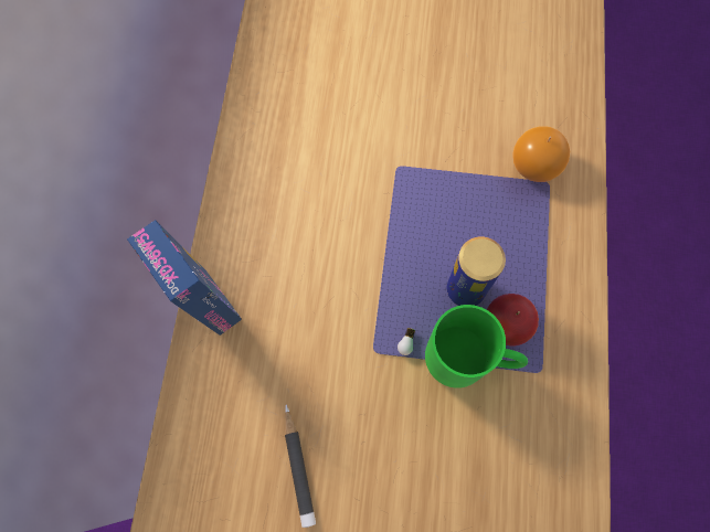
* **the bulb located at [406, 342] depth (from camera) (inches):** 28.3
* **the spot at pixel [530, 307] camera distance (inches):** 27.1
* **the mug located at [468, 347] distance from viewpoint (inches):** 28.6
